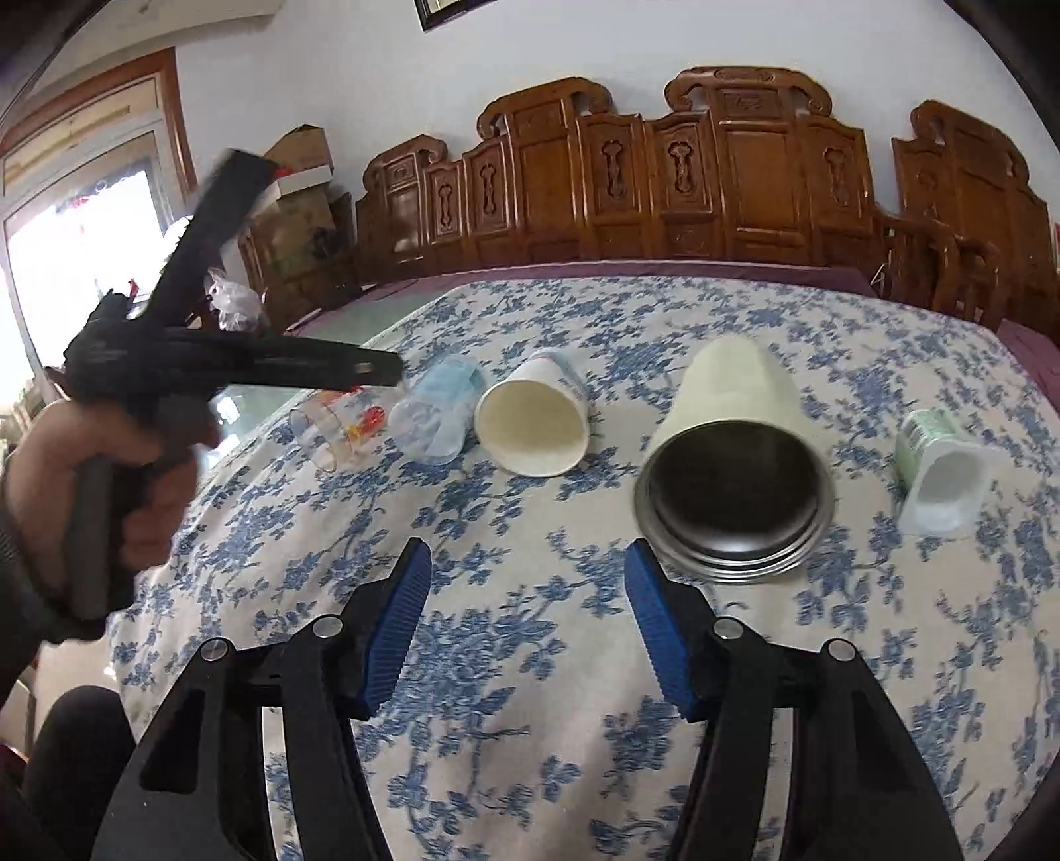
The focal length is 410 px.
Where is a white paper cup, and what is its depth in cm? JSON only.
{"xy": [531, 422], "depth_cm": 26.1}
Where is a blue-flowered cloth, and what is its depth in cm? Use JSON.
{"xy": [528, 734], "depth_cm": 14.2}
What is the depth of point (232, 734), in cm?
4.5
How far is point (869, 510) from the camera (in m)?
0.180
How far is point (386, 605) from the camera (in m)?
0.085
